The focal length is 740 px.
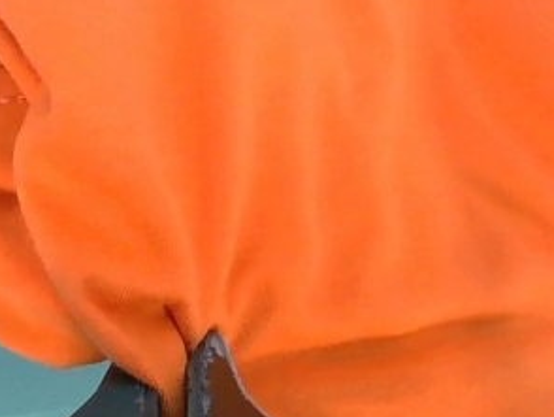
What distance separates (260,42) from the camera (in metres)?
0.17

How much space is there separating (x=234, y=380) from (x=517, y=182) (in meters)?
0.11

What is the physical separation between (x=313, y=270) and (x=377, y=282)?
18 mm

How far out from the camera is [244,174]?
15.3 centimetres

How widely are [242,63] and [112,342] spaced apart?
70 mm

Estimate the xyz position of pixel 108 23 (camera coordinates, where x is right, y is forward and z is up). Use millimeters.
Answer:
(-33, 145, 36)

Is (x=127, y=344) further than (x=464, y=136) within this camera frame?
No

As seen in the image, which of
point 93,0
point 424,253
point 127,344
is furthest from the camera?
point 424,253

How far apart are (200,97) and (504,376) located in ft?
0.33

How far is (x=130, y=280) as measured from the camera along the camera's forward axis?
12.6 cm

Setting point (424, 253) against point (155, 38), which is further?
point (424, 253)

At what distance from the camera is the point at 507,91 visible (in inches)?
7.62

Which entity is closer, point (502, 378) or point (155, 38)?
point (155, 38)

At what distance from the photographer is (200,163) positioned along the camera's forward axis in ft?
0.48

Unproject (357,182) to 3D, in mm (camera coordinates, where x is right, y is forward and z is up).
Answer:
(18, 177, 6)

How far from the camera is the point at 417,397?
0.566ft

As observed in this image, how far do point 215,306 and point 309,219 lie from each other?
3.5 centimetres

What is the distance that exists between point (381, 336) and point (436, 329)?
0.01 metres

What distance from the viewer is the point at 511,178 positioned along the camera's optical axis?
0.19m

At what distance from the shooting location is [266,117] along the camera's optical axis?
0.531ft

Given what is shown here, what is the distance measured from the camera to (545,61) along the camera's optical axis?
194 mm

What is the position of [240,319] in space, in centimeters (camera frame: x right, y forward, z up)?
(-0.8, 14.7, -2.2)

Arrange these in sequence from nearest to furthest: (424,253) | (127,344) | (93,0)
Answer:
(127,344) → (93,0) → (424,253)
